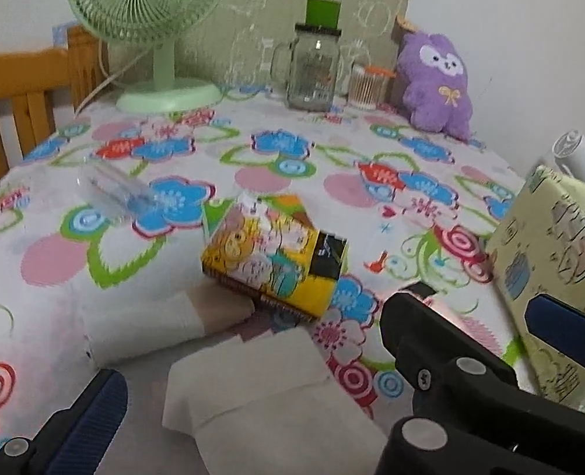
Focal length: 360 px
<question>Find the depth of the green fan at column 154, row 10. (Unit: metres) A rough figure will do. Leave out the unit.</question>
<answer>0.36</answer>
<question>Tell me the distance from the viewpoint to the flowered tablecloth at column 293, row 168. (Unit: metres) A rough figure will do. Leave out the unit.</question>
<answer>0.36</answer>
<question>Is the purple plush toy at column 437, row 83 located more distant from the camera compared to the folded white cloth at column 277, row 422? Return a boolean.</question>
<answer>True</answer>
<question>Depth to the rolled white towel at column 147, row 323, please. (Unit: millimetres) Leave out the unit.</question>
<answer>167</answer>
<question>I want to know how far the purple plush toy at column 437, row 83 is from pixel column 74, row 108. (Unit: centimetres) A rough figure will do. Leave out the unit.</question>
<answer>66</answer>
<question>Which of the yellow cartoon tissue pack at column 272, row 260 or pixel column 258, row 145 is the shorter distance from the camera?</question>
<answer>yellow cartoon tissue pack at column 272, row 260</answer>
